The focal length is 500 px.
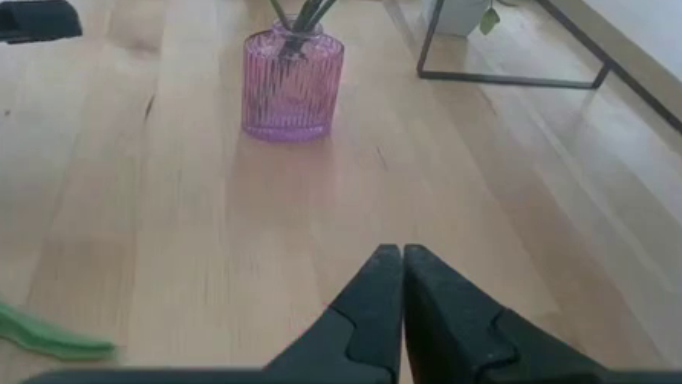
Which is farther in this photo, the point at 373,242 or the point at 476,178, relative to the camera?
the point at 476,178

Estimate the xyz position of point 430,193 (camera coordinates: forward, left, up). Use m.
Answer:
(0.344, -0.062, -0.001)

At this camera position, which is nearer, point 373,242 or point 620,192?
point 373,242

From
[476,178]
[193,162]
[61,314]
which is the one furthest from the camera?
[476,178]

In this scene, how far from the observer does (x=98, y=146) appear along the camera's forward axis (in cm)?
32.5

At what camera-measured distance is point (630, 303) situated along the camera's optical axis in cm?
29.8

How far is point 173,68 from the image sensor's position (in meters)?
0.404

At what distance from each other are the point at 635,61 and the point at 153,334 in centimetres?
25.5

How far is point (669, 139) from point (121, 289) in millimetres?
472

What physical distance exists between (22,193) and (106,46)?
173mm

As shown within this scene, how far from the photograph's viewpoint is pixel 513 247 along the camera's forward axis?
317 millimetres

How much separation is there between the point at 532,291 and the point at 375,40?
307 mm

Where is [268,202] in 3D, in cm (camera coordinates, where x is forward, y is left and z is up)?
(31.2, 4.5, -0.7)

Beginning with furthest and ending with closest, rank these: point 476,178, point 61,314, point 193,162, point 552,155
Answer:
point 552,155, point 476,178, point 193,162, point 61,314

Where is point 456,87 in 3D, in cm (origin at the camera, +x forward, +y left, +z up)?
(45.6, -10.7, 9.7)

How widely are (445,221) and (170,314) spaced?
0.177 metres

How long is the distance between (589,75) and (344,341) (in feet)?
1.805

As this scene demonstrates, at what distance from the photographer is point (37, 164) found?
303 millimetres

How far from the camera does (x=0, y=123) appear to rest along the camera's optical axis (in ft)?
1.067

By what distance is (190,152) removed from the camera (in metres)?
0.334

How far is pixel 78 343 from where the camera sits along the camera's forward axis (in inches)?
8.83

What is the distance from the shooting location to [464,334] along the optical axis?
66 millimetres

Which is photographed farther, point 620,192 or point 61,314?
point 620,192
